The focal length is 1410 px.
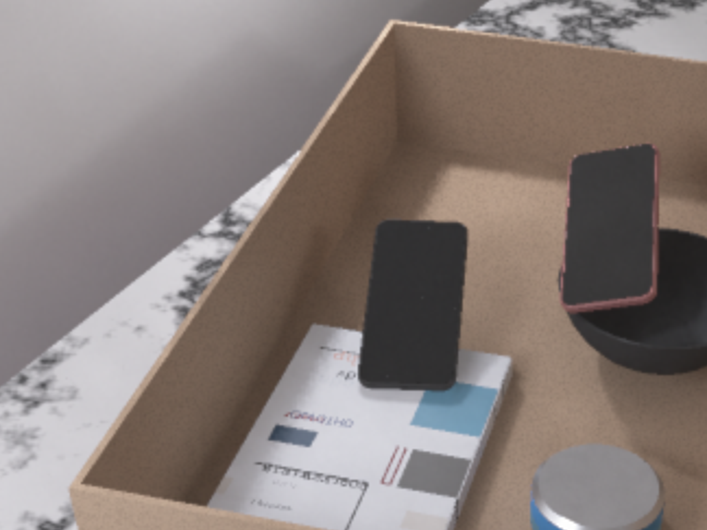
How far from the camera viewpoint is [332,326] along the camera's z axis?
1081 millimetres

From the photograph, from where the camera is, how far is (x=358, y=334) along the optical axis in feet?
3.417

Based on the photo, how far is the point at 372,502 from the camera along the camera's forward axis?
35.34 inches

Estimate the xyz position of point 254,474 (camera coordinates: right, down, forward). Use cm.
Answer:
(-6.4, 13.6, 92.5)

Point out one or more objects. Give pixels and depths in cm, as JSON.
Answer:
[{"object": "can", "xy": [596, 504], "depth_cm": 86.1}, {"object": "bowl", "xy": [681, 308], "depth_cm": 106.9}]

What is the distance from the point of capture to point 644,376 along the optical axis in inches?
39.99

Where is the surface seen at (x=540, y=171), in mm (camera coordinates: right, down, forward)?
(166, -84, 1256)

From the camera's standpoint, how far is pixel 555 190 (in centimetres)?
122.8

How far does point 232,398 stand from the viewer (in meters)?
0.988

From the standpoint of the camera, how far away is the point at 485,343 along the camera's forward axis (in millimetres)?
1056

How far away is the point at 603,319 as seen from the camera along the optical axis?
106.1 cm
